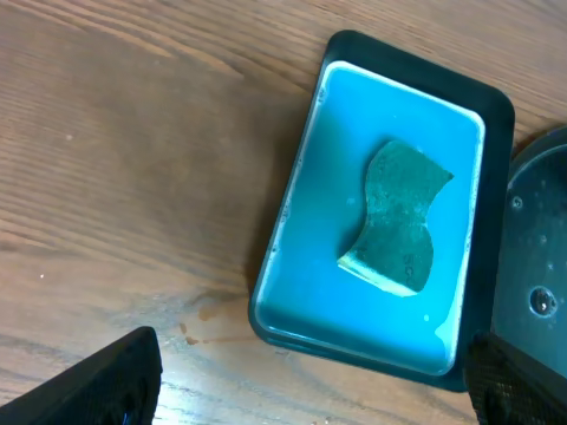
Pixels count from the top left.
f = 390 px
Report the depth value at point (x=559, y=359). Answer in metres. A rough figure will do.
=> Approx. 0.33 m
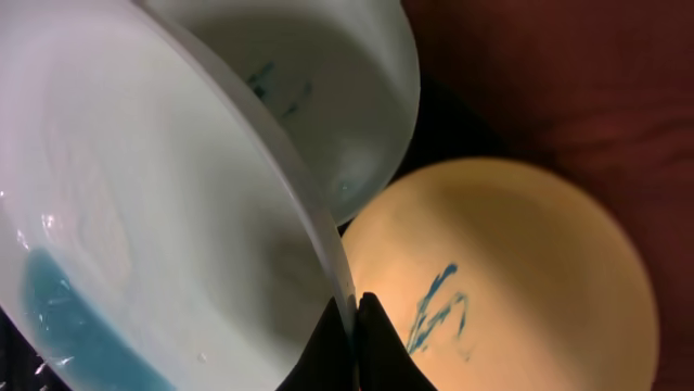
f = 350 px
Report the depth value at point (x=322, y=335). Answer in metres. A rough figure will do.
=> Approx. 0.07 m
